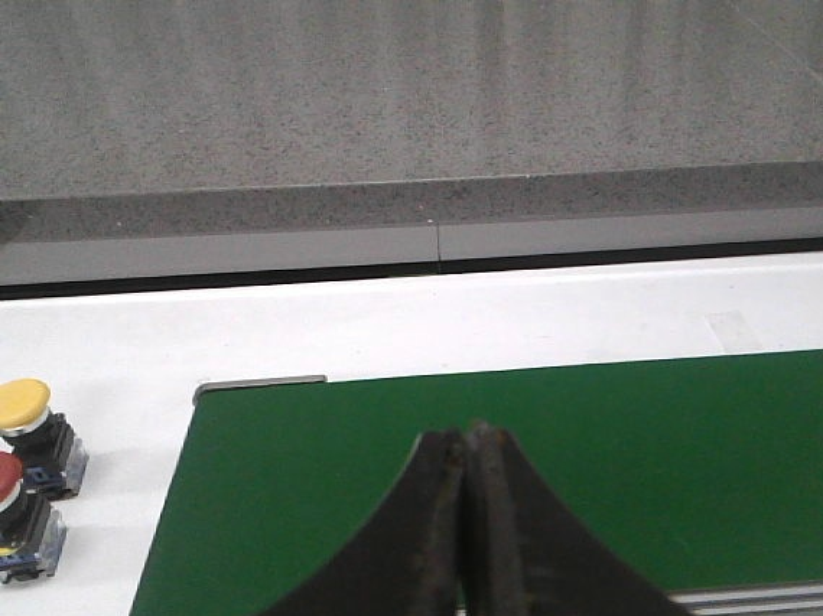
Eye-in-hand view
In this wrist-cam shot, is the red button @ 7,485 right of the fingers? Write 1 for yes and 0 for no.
0

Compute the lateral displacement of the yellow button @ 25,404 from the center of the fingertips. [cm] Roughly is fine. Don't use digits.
left by twenty-five centimetres

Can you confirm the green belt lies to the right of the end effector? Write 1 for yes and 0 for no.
1

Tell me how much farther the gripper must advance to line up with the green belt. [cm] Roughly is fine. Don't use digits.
twenty-three centimetres

